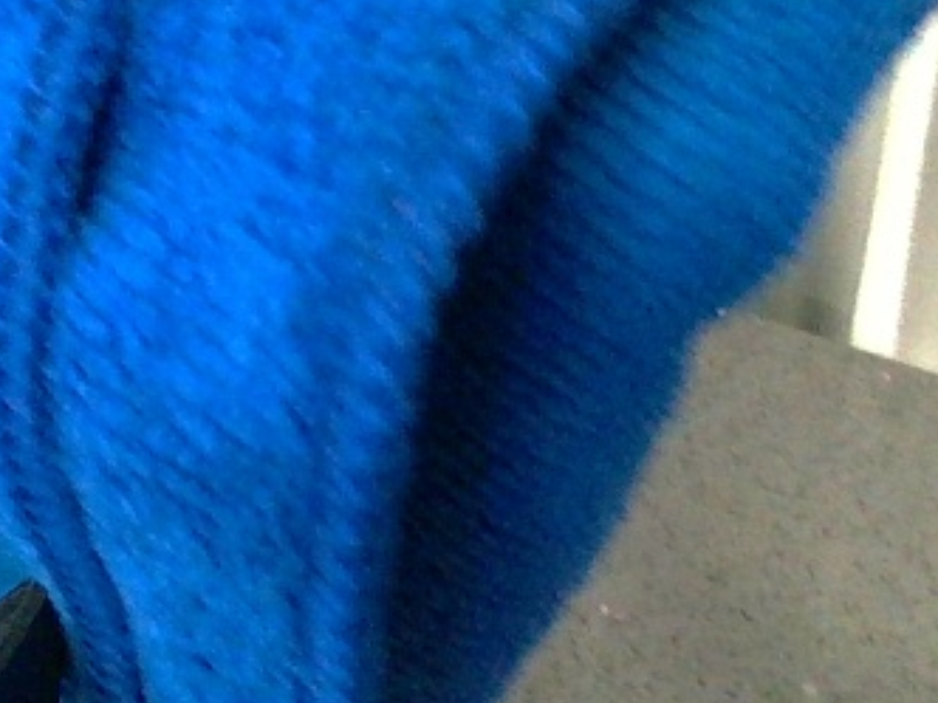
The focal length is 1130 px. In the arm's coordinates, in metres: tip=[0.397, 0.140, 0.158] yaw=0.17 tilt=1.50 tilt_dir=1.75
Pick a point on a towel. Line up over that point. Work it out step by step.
Towel: pixel (221, 241)
Going straight down, the gripper lands at: (503, 619)
Gap right in the picture ~ -0.015 m
Gap up in the picture ~ -0.005 m (measured parallel to the ground, though from here the point appears above the landing spot)
Picture right, in the arm's axes = (cos(yaw), sin(yaw)) = (cos(0.17), sin(0.17)) = (0.986, 0.169)
Picture up, in the arm's axes = (-sin(yaw), cos(yaw)) = (-0.169, 0.986)
Move = gap right * picture right + gap up * picture up = -0.015 * (0.986, 0.169) + (-0.005) * (-0.169, 0.986) = (-0.014, -0.007) m
New position = tip + move = (0.397, 0.140) + (-0.014, -0.007) = (0.383, 0.133) m
Distance to move = sqrt((-0.014)**2 + (-0.007)**2) = 0.016 m
Lined up before moving (within 0.02 m)? 0.016 < 0.02, so yes
